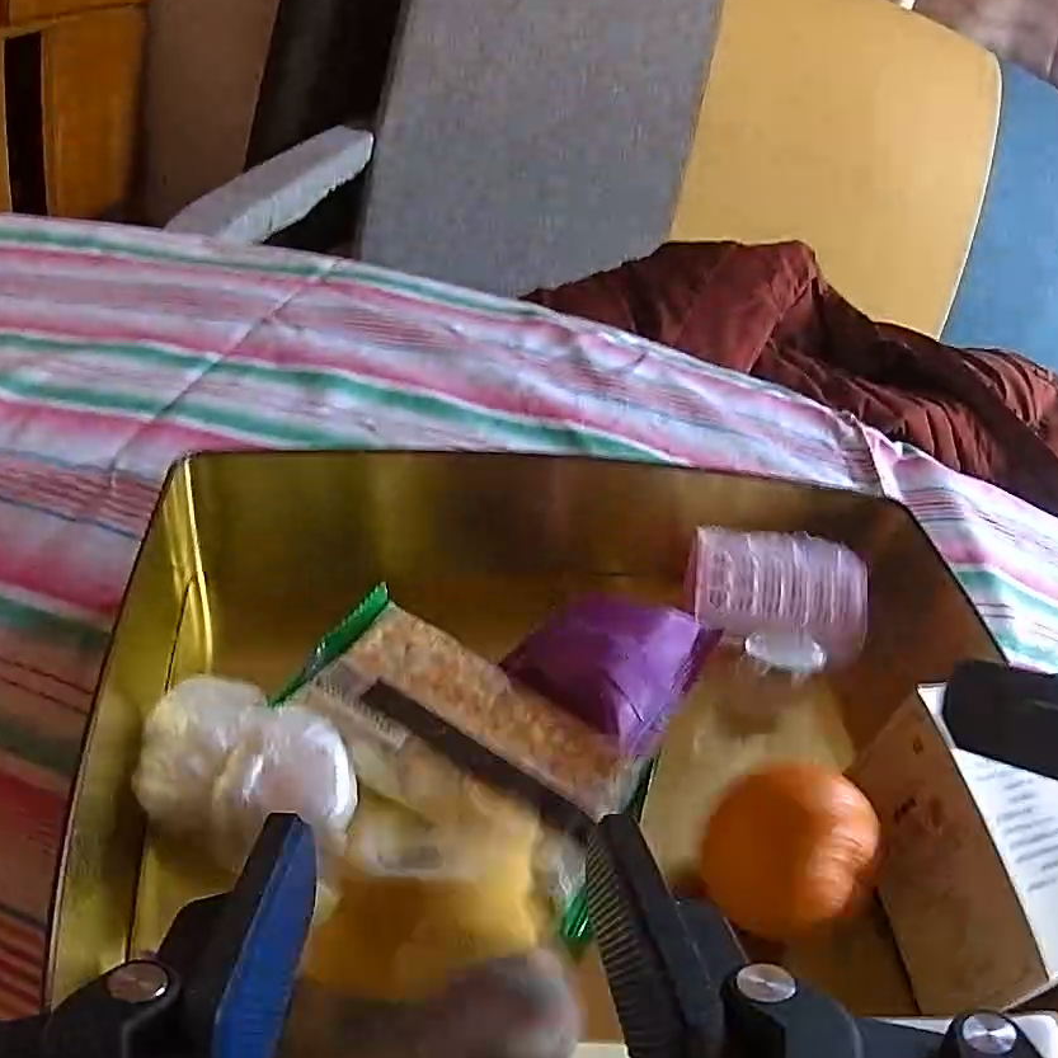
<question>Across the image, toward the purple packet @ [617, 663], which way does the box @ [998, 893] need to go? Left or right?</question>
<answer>left</answer>
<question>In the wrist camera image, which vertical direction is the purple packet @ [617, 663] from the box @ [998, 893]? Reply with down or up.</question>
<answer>up</answer>
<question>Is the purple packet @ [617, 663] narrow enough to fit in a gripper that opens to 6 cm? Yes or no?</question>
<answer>yes</answer>
